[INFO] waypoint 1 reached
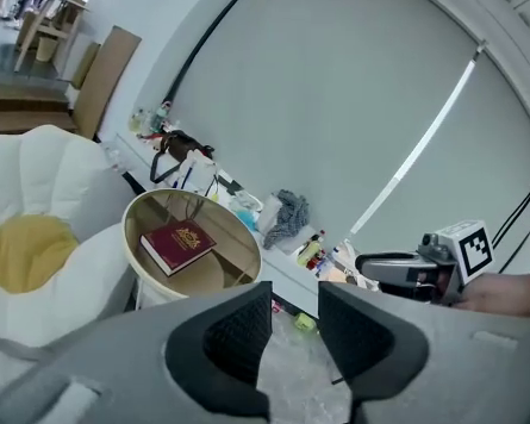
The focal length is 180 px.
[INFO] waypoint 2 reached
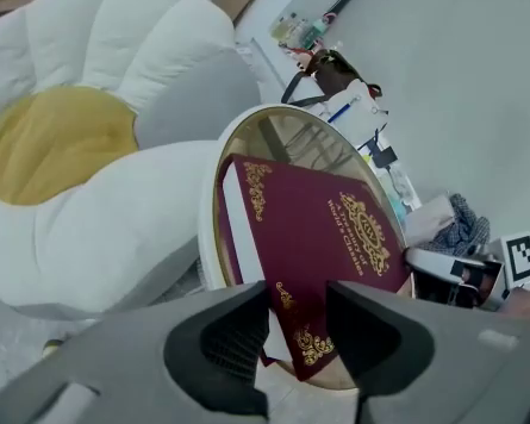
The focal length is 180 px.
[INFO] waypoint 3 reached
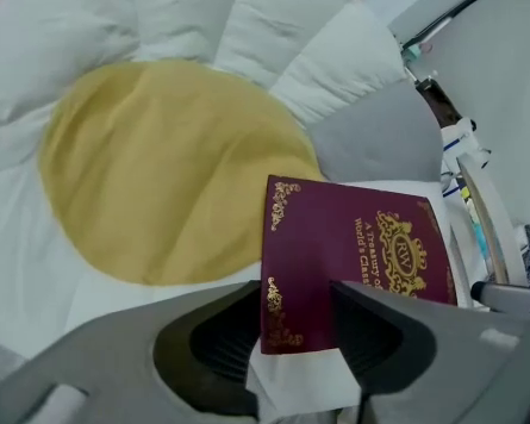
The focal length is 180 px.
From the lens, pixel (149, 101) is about 18 cm away.
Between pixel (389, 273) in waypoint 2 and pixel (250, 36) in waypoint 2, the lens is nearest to pixel (389, 273) in waypoint 2.
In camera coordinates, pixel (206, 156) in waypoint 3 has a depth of 20 cm.
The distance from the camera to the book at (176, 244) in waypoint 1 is 60 cm.
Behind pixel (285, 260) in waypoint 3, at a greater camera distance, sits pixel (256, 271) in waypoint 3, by 4 cm.
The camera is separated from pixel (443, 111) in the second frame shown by 45 cm.
